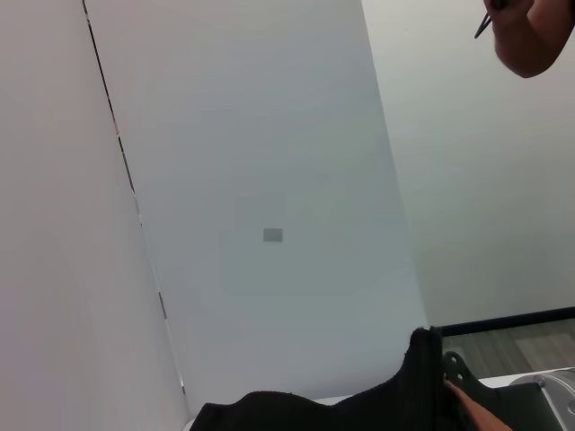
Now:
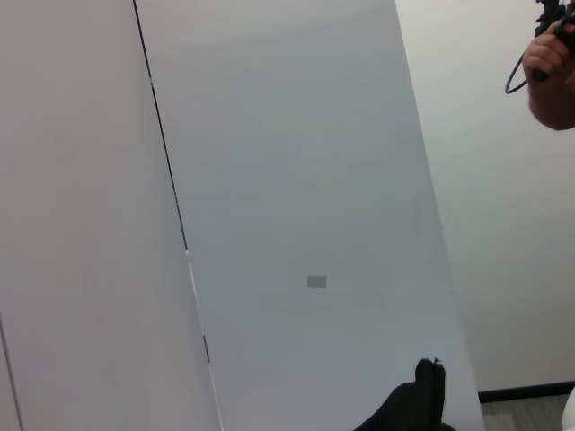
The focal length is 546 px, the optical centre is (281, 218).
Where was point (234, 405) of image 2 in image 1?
[193, 358]
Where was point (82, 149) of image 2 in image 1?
[13, 102]
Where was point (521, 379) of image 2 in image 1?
[472, 315]
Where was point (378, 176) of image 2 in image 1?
[333, 126]
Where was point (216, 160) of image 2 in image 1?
[164, 110]
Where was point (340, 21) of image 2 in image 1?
out of view
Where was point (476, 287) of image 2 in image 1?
[431, 229]
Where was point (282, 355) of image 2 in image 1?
[239, 308]
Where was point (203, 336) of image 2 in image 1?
[158, 292]
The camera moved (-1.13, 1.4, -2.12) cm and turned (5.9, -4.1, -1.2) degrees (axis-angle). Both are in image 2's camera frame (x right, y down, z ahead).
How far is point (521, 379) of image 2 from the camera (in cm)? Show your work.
In image 1: (472, 315)
Lens distortion: small
Without the rotation = (472, 315) rotated by (-5.9, 4.1, 1.2) degrees = (520, 383)
Parallax in y = 383 - 379 = 4 px, too small to triangulate
Depth ≈ 240.4 cm
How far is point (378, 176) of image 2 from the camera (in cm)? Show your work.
In image 1: (333, 126)
Lens distortion: small
Without the rotation = (333, 126) rotated by (-5.9, 4.1, 1.2) degrees = (373, 184)
Parallax in y = 184 - 176 = 8 px, too small to triangulate
Depth ≈ 85.5 cm
